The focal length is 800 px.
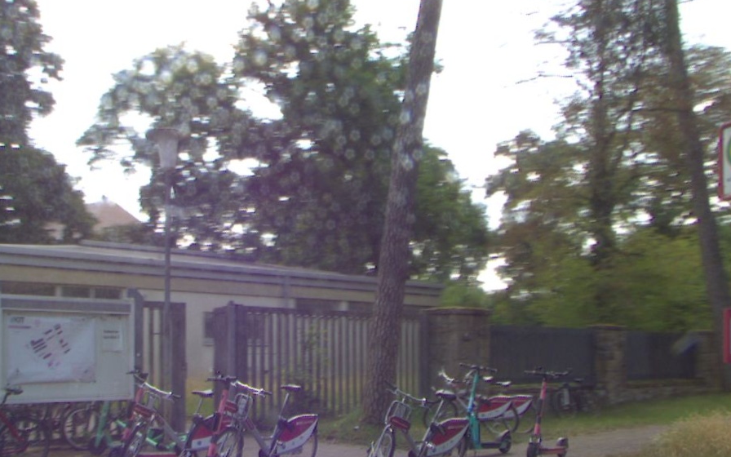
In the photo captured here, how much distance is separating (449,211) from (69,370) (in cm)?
2496

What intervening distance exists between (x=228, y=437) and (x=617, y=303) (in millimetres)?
22145

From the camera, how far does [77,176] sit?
30666 mm

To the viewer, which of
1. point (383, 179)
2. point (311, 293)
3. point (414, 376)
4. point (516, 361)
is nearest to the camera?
point (414, 376)

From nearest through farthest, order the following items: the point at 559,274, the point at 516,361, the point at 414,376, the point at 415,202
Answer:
the point at 415,202 → the point at 414,376 → the point at 516,361 → the point at 559,274

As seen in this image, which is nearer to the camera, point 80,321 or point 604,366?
point 80,321

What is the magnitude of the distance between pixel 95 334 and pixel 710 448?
8.27m

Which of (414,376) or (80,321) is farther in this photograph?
(414,376)

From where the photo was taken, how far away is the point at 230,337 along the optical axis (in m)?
13.4

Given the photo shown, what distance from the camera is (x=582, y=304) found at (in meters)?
29.6

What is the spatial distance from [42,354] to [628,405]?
1647 centimetres

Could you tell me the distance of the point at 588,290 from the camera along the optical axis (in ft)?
93.9

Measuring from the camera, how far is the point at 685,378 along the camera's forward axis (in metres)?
24.9

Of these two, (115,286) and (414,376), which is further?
(115,286)

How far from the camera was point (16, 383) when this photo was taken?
881cm

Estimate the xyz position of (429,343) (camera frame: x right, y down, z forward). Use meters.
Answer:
(1.31, 2.33, 17.10)

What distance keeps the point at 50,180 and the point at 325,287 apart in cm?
1303

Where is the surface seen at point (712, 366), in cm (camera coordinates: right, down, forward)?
(1035, 411, 2571)

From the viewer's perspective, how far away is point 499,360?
59.6ft

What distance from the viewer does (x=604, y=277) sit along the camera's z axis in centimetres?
2567

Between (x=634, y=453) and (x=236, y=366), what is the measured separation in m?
6.30

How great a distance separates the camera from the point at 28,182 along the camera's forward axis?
2837 centimetres

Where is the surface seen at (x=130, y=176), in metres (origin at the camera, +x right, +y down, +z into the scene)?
(-15.33, -3.33, 51.26)
